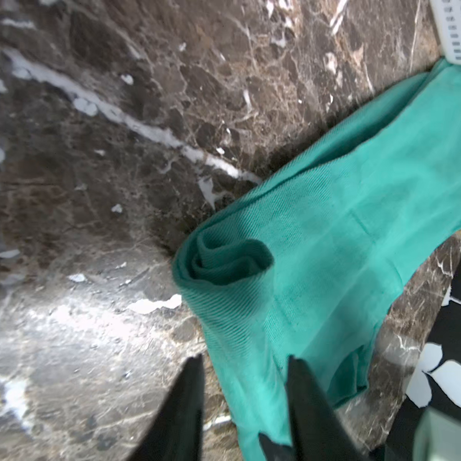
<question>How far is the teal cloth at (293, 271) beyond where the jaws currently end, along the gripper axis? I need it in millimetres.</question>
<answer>Still 92 millimetres.</answer>
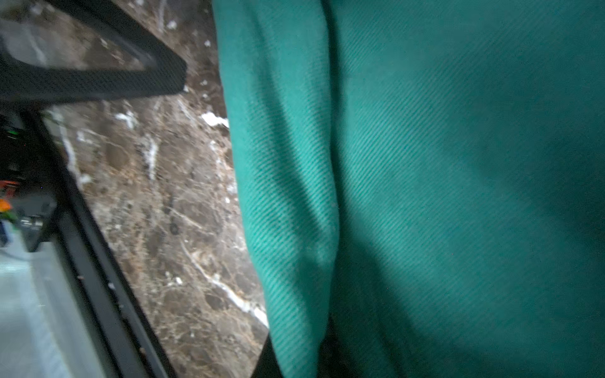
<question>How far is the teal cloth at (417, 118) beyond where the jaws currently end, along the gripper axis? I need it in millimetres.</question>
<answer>Still 28 millimetres.</answer>
